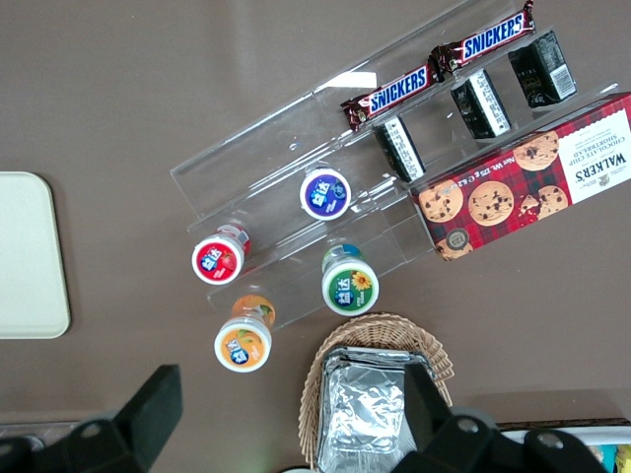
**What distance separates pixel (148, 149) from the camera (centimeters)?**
~55.4 cm

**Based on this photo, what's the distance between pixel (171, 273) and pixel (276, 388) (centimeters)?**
~25.0 cm

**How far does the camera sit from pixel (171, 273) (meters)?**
~0.593 m

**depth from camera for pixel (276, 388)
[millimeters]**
~637 mm

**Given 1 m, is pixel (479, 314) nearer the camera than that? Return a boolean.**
true

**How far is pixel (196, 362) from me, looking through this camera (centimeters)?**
~62.4 cm

